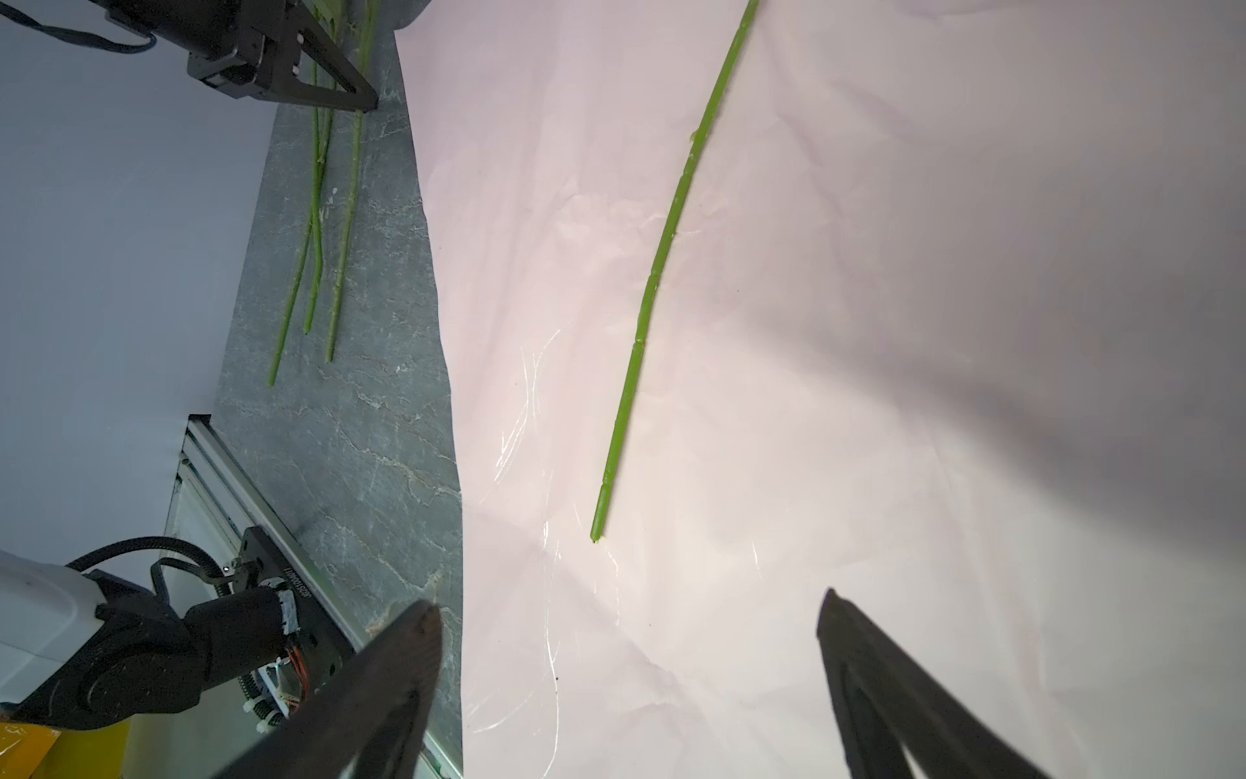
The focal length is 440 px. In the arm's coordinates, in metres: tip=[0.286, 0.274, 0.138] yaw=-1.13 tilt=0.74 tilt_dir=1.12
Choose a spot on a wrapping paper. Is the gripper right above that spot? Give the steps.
Wrapping paper: pixel (936, 417)
Spot straight below the gripper: (757, 513)
Offset right in the image ≈ 0.070 m
Offset up in the image ≈ 0.041 m
Image right, in the arm's axes = (cos(yaw), sin(yaw)) = (cos(-1.13), sin(-1.13)) = (0.427, -0.904)
Image up, in the arm's axes = (-sin(yaw), cos(yaw)) = (0.904, 0.427)
Move = offset right · image right + offset up · image up = 0.070 · (0.427, -0.904) + 0.041 · (0.904, 0.427) = (0.067, -0.046) m
Goal = tip + move = (0.286, 0.274) + (0.067, -0.046) = (0.353, 0.228) m
Distance to move = √(0.067² + (-0.046)²) = 0.081 m
Lined up (within 0.02 m)? 0.081 ≥ 0.02, so no
